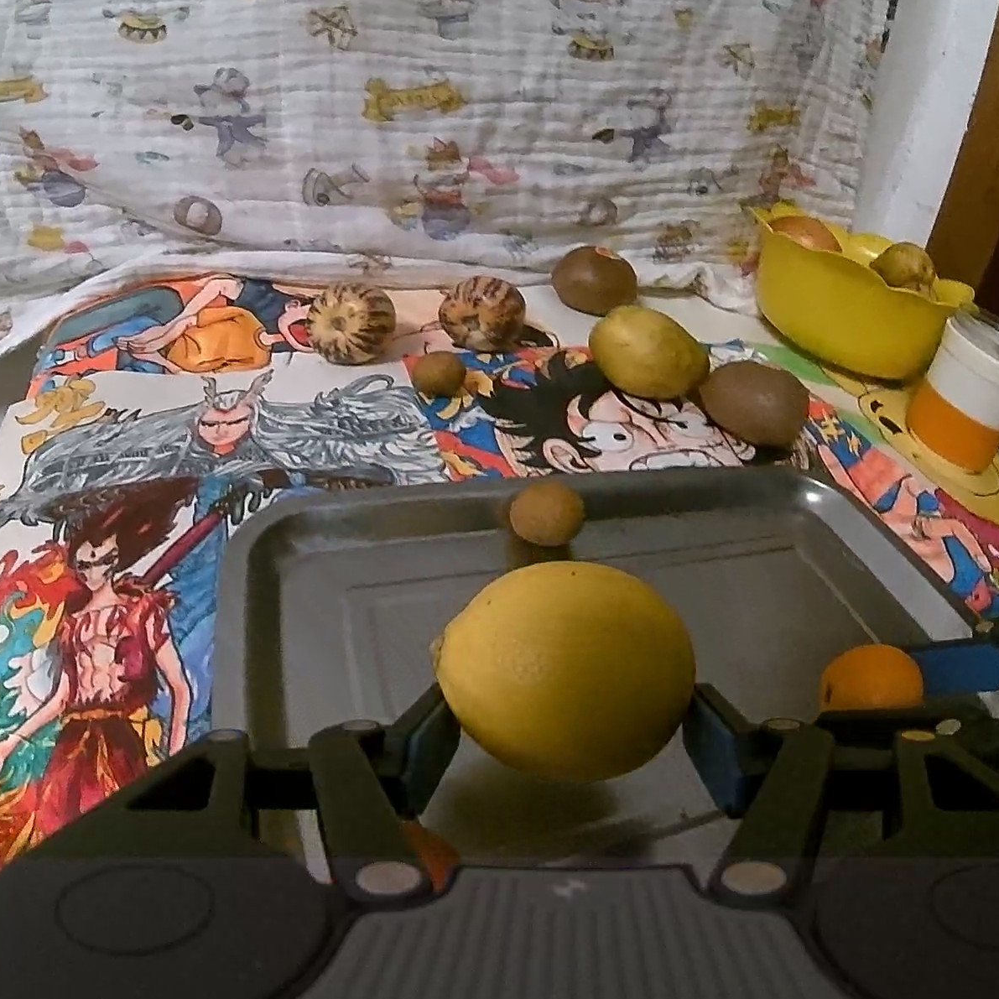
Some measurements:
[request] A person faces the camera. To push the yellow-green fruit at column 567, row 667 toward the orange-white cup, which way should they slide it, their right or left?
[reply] left
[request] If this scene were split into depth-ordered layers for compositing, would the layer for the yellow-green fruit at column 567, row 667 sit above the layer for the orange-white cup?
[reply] yes
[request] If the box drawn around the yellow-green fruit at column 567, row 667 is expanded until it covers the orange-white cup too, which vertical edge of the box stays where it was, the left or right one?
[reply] left
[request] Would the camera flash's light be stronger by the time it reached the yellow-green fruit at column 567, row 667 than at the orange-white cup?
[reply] yes
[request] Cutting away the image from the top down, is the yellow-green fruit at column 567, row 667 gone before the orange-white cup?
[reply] no
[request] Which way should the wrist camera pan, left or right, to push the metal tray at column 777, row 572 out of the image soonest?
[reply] left
